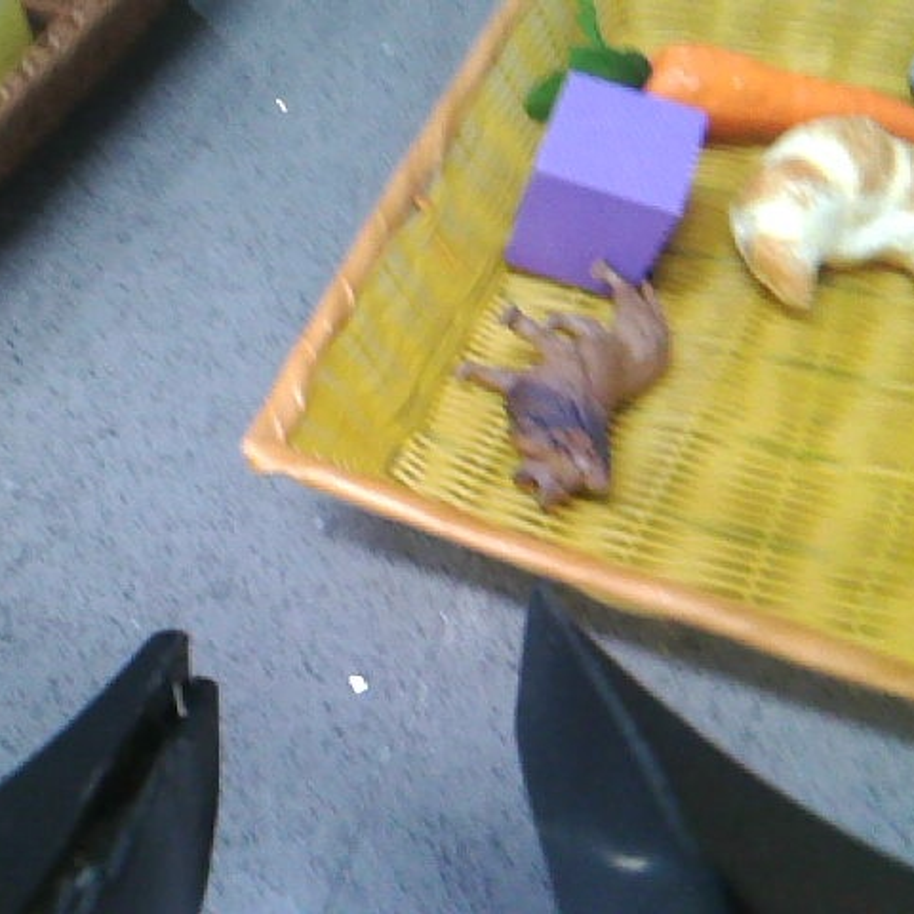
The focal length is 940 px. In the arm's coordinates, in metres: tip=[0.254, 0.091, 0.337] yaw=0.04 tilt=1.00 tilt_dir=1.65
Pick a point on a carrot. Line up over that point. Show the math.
Carrot: pixel (753, 99)
Spot straight below the gripper: below the image
Offset right in the image ≈ 0.174 m
Offset up in the image ≈ 0.332 m
Image right, in the arm's axes = (cos(yaw), sin(yaw)) = (cos(0.04), sin(0.04)) = (0.999, 0.040)
Image up, in the arm's axes = (-sin(yaw), cos(yaw)) = (-0.040, 0.999)
Move = offset right × image right + offset up × image up = 0.174 × (0.999, 0.040) + 0.332 × (-0.040, 0.999) = (0.161, 0.339) m
Goal = tip + move = (0.254, 0.091) + (0.161, 0.339) = (0.415, 0.430) m
Length of the move = √(0.161² + 0.339²) = 0.375 m
Lined up to begin with (within 0.02 m)? 0.375 ≥ 0.02, so no
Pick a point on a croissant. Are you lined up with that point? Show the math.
Croissant: pixel (840, 195)
Spot straight below the gripper: below the image
Offset right in the image ≈ 0.189 m
Offset up in the image ≈ 0.260 m
Image right, in the arm's axes = (cos(yaw), sin(yaw)) = (cos(0.04), sin(0.04)) = (0.999, 0.040)
Image up, in the arm's axes = (-sin(yaw), cos(yaw)) = (-0.040, 0.999)
Move = offset right × image right + offset up × image up = 0.189 × (0.999, 0.040) + 0.260 × (-0.040, 0.999) = (0.178, 0.267) m
Goal = tip + move = (0.254, 0.091) + (0.178, 0.267) = (0.432, 0.358) m
Length of the move = √(0.178² + 0.267²) = 0.321 m
Lined up (within 0.02 m)? 0.321 ≥ 0.02, so no
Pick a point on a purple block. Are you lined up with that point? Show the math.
Purple block: pixel (608, 189)
Spot straight below the gripper: below the image
Offset right in the image ≈ 0.092 m
Offset up in the image ≈ 0.250 m
Image right, in the arm's axes = (cos(yaw), sin(yaw)) = (cos(0.04), sin(0.04)) = (0.999, 0.040)
Image up, in the arm's axes = (-sin(yaw), cos(yaw)) = (-0.040, 0.999)
Move = offset right × image right + offset up × image up = 0.092 × (0.999, 0.040) + 0.250 × (-0.040, 0.999) = (0.082, 0.253) m
Goal = tip + move = (0.254, 0.091) + (0.082, 0.253) = (0.336, 0.344) m
Length of the move = √(0.082² + 0.253²) = 0.266 m
Lined up (within 0.02 m)? 0.266 ≥ 0.02, so no
